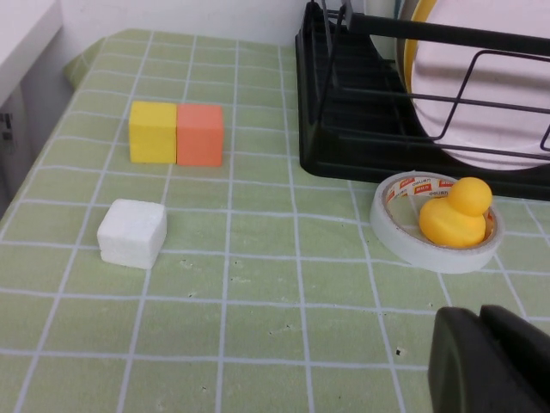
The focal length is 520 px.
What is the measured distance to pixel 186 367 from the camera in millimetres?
257

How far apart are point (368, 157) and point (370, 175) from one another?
1.5 cm

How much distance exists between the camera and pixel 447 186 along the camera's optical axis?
37.9 cm

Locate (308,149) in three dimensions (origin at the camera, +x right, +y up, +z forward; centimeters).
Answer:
(2.8, 4.9, 39.2)

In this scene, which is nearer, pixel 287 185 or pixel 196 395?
pixel 196 395

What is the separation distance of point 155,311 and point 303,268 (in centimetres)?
9.2

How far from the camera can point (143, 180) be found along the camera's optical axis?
1.216 ft

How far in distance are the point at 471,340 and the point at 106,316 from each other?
0.732ft

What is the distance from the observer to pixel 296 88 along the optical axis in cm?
50.5

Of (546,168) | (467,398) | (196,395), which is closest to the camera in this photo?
(467,398)

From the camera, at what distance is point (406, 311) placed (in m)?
0.298

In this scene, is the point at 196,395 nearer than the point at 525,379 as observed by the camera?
No

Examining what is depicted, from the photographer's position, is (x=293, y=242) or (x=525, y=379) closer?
(x=525, y=379)

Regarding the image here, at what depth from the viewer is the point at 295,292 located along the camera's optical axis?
30.1 cm

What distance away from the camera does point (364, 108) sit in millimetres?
454

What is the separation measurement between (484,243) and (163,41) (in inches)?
15.73

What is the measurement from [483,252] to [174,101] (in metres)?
0.287

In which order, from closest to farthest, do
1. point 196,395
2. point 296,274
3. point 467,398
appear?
point 467,398 → point 196,395 → point 296,274

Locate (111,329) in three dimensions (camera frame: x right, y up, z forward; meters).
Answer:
(-0.083, -0.060, 0.271)

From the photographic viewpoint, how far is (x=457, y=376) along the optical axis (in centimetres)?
8.9

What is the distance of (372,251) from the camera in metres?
0.334

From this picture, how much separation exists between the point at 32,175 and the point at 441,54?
30.4cm

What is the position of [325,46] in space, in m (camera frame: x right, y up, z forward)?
(0.052, 0.166, 0.514)
